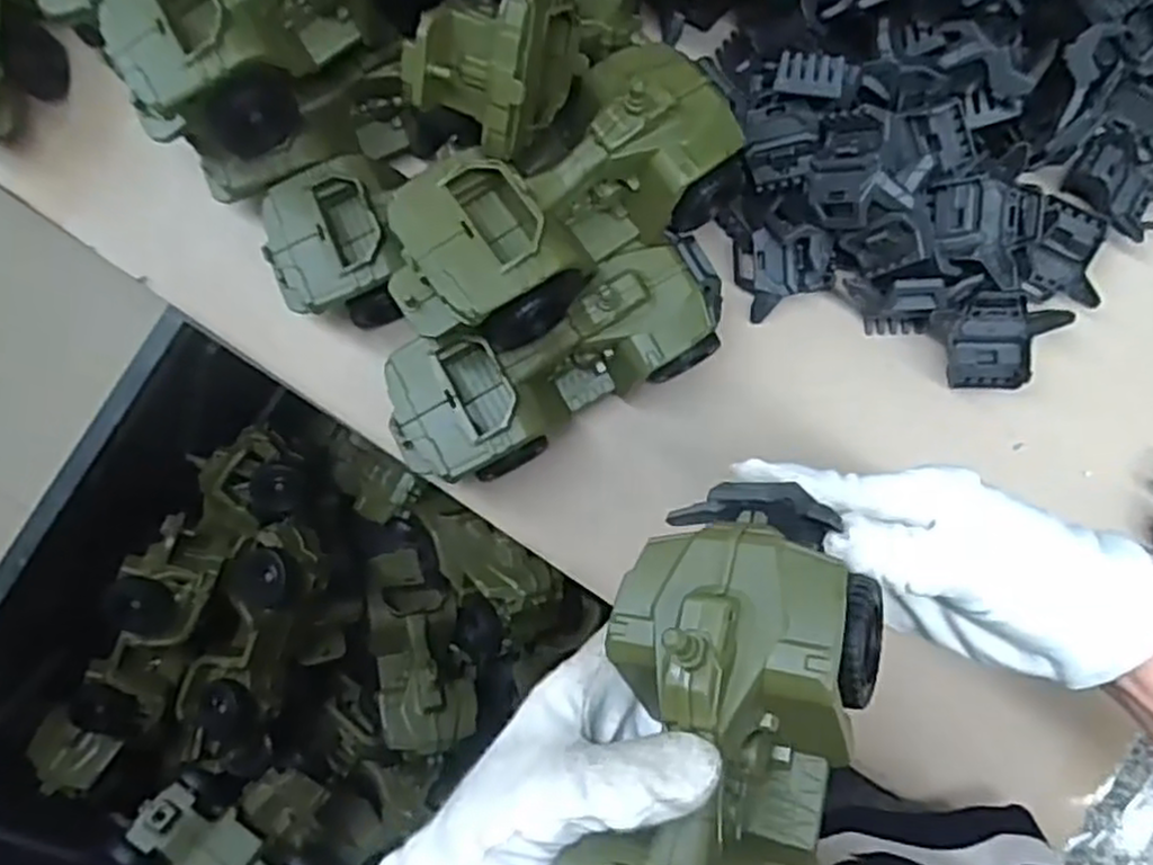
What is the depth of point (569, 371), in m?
0.428
